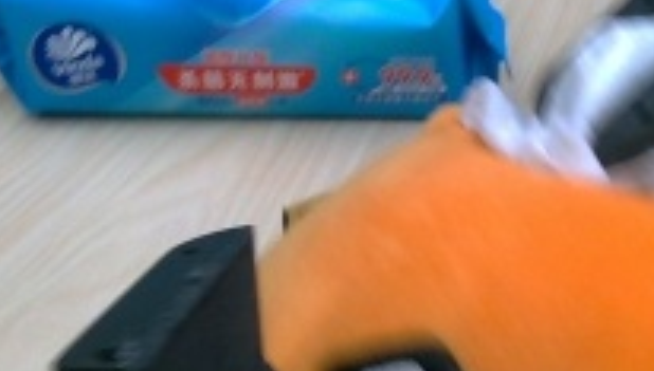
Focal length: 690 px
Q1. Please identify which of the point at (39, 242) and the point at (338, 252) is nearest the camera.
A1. point at (338, 252)

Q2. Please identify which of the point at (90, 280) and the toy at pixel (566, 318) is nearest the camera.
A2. toy at pixel (566, 318)

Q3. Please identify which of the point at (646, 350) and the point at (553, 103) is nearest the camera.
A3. point at (646, 350)

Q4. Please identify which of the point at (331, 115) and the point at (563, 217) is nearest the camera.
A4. point at (563, 217)

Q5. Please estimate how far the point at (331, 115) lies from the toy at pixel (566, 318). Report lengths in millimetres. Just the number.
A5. 204

